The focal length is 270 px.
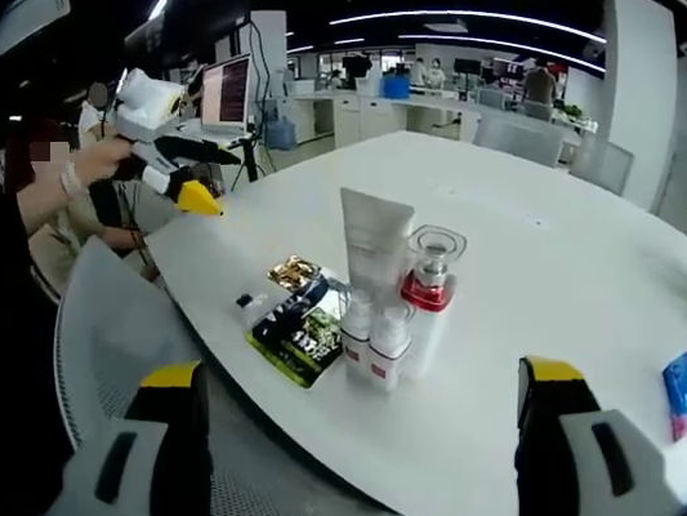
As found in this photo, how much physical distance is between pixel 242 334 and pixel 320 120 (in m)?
3.976

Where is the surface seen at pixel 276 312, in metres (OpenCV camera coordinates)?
(-0.088, 0.072, 0.345)

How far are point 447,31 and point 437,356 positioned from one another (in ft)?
19.921

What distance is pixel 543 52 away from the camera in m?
2.842

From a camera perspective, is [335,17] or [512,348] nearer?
[512,348]

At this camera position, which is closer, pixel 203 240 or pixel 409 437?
pixel 409 437

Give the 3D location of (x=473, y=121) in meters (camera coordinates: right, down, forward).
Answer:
(1.104, -1.161, 1.917)

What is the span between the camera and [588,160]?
1.102 m

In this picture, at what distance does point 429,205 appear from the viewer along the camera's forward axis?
0.556 m

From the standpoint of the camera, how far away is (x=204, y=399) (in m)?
0.088

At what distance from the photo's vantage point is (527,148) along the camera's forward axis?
35.17 inches

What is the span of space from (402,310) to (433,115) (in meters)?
3.888

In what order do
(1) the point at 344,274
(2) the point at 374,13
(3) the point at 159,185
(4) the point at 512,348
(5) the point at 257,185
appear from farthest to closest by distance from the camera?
(2) the point at 374,13 > (5) the point at 257,185 > (1) the point at 344,274 > (4) the point at 512,348 > (3) the point at 159,185

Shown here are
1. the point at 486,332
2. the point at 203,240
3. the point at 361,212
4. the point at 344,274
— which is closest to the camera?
the point at 361,212

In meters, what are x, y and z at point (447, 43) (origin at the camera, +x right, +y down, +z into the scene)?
(2.034, -4.314, 3.881)

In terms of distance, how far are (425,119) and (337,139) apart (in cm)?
123.3

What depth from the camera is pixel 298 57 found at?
4.573 metres

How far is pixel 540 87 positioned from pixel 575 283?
3.853m

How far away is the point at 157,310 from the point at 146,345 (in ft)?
0.235

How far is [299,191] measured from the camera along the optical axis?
64.8 centimetres

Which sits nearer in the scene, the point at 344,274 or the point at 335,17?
the point at 344,274

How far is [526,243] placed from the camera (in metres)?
0.430

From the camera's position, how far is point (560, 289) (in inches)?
12.92
